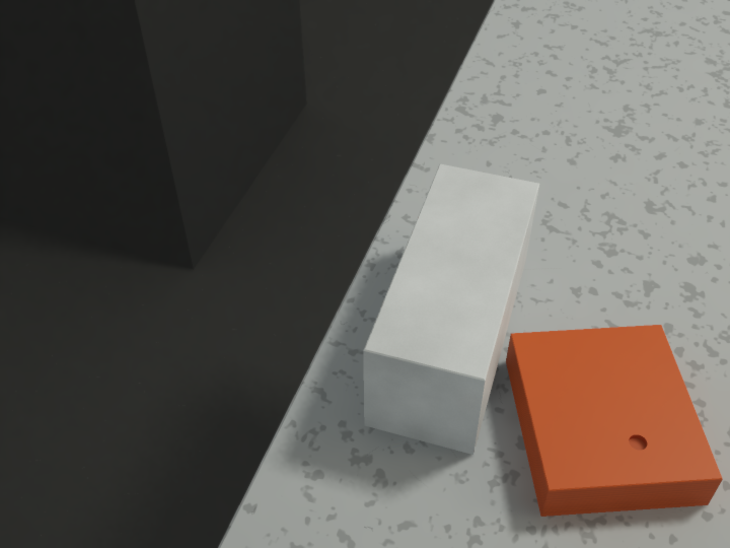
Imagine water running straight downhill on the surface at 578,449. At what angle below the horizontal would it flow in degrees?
Approximately 0 degrees
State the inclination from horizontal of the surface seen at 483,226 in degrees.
Approximately 0 degrees
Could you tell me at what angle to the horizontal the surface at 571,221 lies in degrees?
Approximately 0 degrees
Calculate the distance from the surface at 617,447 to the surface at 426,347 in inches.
Approximately 5 inches
